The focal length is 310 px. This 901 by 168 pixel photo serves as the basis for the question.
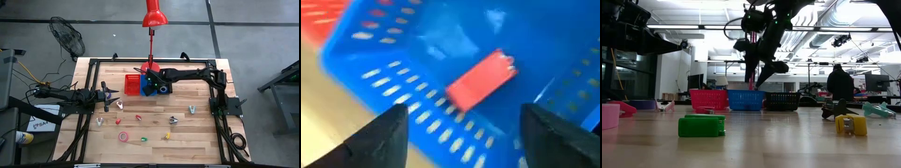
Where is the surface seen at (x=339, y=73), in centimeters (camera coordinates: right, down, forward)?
(-5.1, -0.5, 13.9)

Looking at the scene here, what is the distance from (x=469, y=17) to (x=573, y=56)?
61mm

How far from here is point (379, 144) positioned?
0.074 meters

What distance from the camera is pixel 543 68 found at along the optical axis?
0.169 metres

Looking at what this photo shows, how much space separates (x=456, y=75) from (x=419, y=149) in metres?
0.061

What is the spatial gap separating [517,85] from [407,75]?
62 mm

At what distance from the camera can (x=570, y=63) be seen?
166 mm

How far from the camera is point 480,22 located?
175mm

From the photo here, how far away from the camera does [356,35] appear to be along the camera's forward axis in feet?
0.478

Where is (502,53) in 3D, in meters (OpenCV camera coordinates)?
(0.028, -0.017, 0.163)

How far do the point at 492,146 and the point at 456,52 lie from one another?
0.057 m

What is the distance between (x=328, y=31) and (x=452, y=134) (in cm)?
8.1

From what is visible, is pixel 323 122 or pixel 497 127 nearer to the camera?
pixel 497 127

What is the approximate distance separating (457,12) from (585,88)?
0.267ft

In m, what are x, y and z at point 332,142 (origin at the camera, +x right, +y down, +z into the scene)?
(-0.082, 0.041, 0.212)

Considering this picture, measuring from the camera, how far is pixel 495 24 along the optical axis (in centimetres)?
17.3

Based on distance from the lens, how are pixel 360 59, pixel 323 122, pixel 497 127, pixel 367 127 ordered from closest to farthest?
pixel 367 127 → pixel 360 59 → pixel 497 127 → pixel 323 122

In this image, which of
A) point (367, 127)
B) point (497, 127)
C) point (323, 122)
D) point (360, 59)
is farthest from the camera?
point (323, 122)

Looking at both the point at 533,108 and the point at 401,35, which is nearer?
the point at 533,108

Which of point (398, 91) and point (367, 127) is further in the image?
point (398, 91)

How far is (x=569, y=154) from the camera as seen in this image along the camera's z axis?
0.076 meters

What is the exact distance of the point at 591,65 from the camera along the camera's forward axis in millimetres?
144

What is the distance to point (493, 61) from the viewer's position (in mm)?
161
